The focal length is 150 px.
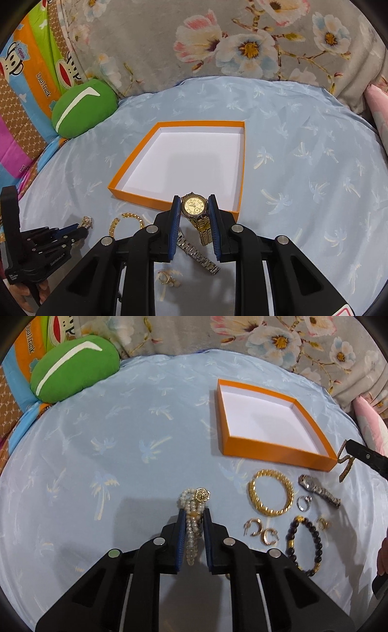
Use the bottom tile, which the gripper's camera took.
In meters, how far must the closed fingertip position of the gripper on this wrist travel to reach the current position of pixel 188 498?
0.014

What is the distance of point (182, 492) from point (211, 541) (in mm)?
74

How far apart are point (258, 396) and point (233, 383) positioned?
0.231ft

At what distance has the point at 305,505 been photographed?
5.76 inches

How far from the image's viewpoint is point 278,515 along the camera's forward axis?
13.9 centimetres

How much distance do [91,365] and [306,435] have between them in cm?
63.6

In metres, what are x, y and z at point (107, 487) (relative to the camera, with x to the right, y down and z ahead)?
(-0.096, 0.015, 0.145)

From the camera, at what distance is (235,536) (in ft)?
0.413

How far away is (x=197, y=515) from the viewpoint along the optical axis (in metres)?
0.121

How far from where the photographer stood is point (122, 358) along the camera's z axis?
415mm

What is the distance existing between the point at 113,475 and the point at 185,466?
85mm

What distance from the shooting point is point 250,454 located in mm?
175

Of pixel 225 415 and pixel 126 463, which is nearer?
pixel 126 463

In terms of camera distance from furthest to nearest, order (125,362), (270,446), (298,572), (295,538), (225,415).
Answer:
(125,362) > (225,415) > (270,446) > (295,538) > (298,572)

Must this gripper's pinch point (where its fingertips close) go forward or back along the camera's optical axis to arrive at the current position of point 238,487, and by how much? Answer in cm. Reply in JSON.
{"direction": "forward", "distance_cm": 2.6}

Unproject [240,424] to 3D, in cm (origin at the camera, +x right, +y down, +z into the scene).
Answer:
(7.7, -8.0, 22.6)

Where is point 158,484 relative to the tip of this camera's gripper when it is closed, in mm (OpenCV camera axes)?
(-37, -24, 22)

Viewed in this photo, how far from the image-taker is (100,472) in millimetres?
155

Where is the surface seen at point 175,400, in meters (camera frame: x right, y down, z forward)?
(-0.035, -0.140, 0.260)

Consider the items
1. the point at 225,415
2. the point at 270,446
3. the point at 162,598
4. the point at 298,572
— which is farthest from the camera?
the point at 225,415

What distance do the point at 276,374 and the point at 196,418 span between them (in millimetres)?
406

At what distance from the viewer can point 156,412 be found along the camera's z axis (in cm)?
23.3

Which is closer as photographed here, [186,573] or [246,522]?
[186,573]

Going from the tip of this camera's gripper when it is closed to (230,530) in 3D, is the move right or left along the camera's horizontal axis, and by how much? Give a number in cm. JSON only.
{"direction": "right", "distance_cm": 3.4}

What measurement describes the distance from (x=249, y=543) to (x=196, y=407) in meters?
0.226

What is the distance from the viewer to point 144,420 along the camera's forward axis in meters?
0.216

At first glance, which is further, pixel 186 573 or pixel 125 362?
pixel 125 362
